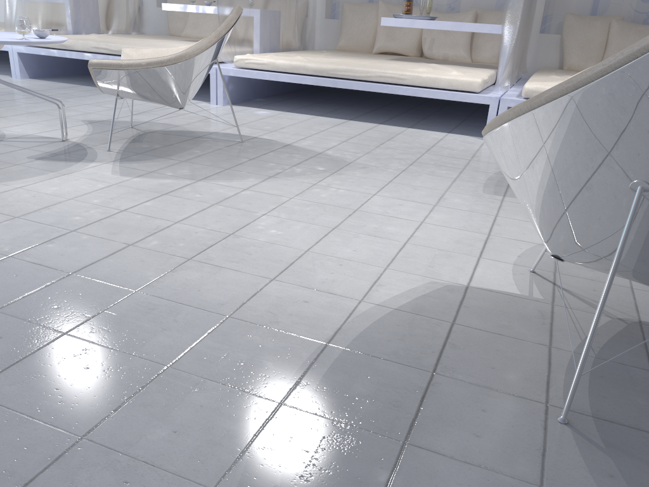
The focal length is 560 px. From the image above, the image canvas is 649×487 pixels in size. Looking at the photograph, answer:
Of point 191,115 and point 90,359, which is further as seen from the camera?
point 191,115

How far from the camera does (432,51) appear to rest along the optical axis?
546cm

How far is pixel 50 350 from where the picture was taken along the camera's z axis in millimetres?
1260

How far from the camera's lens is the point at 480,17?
5434 millimetres

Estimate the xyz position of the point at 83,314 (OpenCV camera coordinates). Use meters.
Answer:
(-0.61, 0.18, 1.41)

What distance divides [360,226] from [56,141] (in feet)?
6.41

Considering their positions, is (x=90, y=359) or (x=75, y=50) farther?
(x=75, y=50)

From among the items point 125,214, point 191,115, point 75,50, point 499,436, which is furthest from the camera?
point 75,50

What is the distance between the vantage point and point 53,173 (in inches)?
99.7

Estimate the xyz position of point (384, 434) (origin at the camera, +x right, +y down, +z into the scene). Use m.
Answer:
(0.11, 0.36, 1.07)

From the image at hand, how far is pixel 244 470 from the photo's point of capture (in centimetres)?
97

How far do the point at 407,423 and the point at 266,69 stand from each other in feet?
12.2

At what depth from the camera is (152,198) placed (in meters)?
2.30

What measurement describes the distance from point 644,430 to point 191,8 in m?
5.24

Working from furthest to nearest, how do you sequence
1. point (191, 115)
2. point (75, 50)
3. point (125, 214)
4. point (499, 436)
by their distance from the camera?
1. point (75, 50)
2. point (191, 115)
3. point (125, 214)
4. point (499, 436)

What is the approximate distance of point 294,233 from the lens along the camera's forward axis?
2024 mm

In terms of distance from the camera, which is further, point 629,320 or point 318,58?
point 318,58

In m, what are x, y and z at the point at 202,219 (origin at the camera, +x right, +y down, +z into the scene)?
(-0.46, -0.09, 2.11)

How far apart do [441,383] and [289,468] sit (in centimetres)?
42

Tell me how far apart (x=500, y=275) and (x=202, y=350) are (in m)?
0.99

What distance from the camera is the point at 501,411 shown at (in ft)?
3.81

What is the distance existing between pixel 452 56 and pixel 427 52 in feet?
0.81

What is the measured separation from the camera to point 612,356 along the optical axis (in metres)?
1.39
